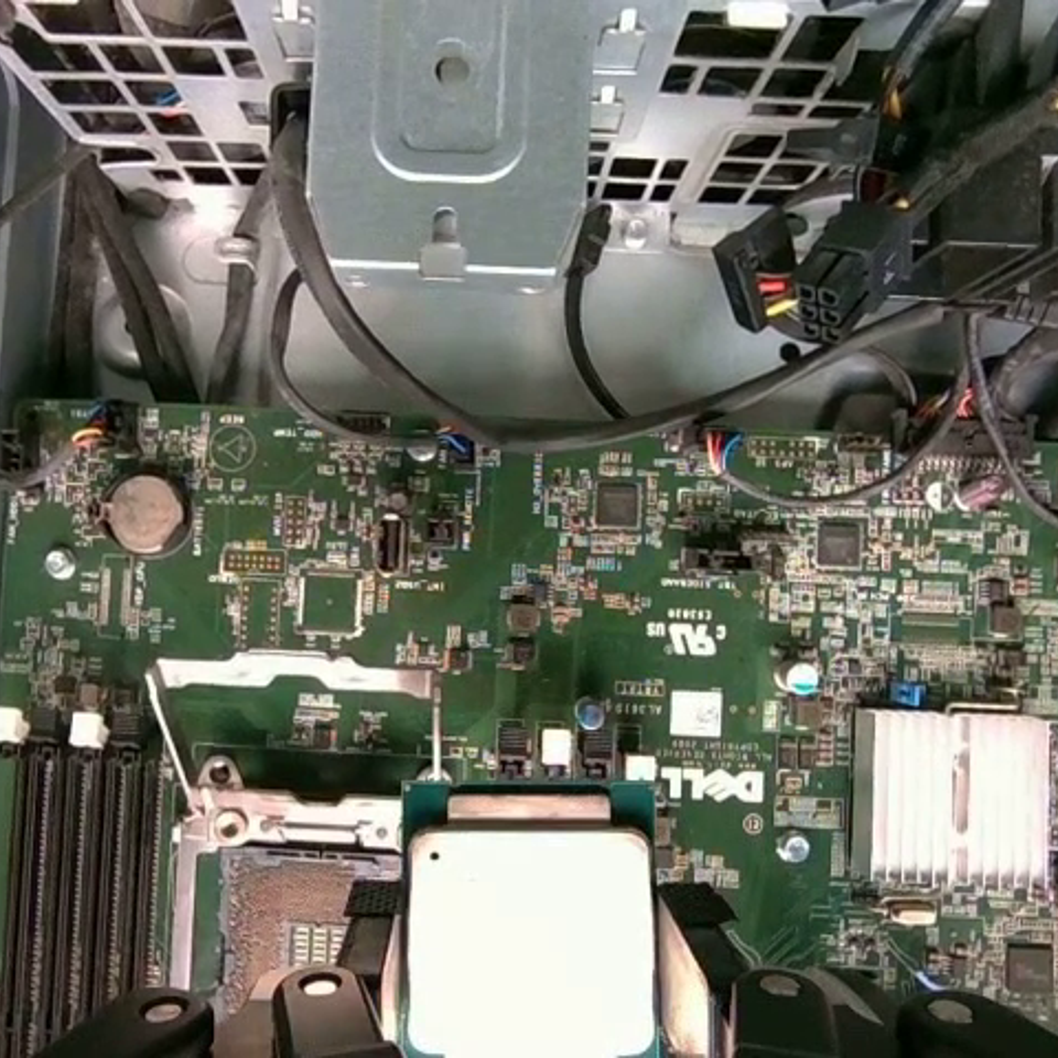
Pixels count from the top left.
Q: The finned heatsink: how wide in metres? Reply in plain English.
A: Around 0.046 metres across.
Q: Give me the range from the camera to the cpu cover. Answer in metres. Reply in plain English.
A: Looks like 0.228 metres.
